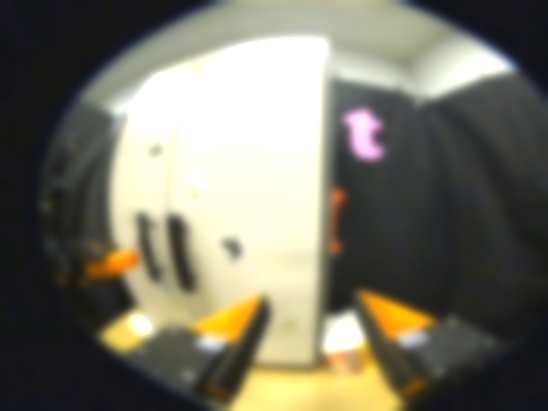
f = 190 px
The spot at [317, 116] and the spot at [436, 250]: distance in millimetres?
Looks like 897 millimetres.
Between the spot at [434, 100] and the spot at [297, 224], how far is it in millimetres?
Close to 1173 millimetres.
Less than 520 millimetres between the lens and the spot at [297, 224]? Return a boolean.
true
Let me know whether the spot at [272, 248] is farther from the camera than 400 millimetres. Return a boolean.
false
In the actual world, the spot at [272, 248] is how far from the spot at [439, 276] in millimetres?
905 millimetres
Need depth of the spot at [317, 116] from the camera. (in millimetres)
Depth: 240 millimetres.
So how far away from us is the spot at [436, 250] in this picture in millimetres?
Its depth is about 589 millimetres.
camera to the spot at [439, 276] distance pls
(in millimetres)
It's about 539 millimetres away.
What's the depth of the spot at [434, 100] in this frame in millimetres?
I'd estimate 553 millimetres.
